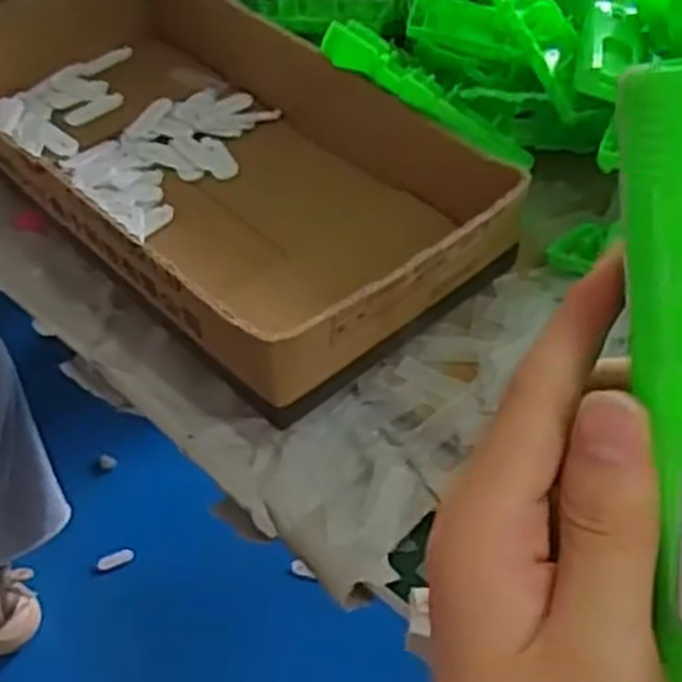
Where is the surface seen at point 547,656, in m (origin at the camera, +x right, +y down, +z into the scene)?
(0.044, 0.068, 0.204)

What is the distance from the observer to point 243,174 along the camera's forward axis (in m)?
0.695

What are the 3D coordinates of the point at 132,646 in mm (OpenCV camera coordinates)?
(-287, 422, 1262)

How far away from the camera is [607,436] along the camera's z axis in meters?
0.207

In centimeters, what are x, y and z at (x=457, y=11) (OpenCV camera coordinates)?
(8.4, -24.0, 69.7)

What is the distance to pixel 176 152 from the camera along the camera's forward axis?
2.327 feet

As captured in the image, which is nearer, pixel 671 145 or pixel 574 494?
pixel 671 145

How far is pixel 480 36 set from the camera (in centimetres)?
69.6

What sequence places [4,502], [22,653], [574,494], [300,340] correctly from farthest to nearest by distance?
[22,653] > [4,502] > [300,340] > [574,494]

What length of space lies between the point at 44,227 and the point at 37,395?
806 millimetres

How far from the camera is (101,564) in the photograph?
1339 millimetres

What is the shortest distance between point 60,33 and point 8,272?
223 millimetres

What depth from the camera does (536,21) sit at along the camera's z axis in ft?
2.164

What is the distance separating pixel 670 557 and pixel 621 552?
0.61 inches

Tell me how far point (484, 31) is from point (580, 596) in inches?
22.34

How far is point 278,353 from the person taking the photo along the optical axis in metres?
0.491

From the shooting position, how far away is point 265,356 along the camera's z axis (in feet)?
1.610

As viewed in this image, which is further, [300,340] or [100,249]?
[100,249]

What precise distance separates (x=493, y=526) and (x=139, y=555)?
120.7cm

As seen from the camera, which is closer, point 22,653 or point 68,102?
point 68,102

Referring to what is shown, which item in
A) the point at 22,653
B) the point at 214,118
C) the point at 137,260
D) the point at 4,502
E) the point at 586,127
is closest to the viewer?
the point at 137,260

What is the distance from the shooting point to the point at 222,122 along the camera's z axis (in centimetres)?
72.2

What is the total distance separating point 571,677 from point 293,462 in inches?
14.19
